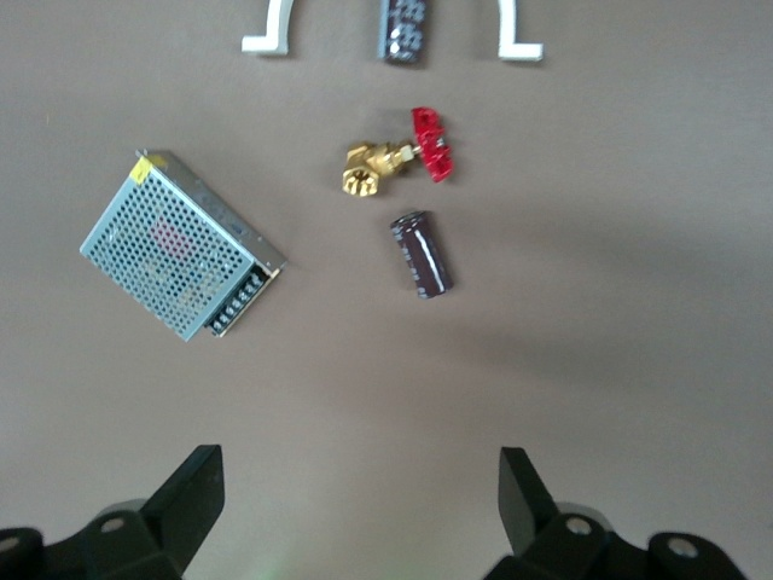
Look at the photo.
How far is the fingertip position from the red valve at (430, 133)? (in mm) Number only.
217
In this wrist-cam shot, is the white curved bracket at (272, 42) on the left or the right side of the fingers?
left
In the eye-in-hand camera, how far vertically is the dark electrolytic capacitor at (412, 230) from the gripper's approach line? (in mm) Number only. Use signs: + is down.
-93
How far apart sideways are the gripper tips and the dark electrolytic capacitor at (412, 230), and in what direction? (in mm) Number only. Count left as positive.
-26
Forward gap along the gripper's pointing direction between gripper tips and the dark electrolytic capacitor at (412, 230)? (in mm) Number only.
186
